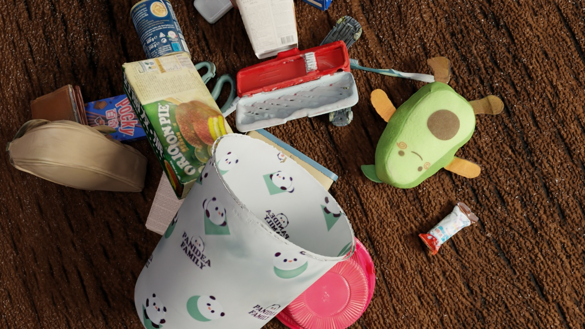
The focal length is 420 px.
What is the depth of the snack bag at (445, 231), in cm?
71.9
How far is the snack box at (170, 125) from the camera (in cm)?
68.2
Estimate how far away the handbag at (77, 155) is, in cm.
68.3
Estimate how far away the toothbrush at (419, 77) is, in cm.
75.4
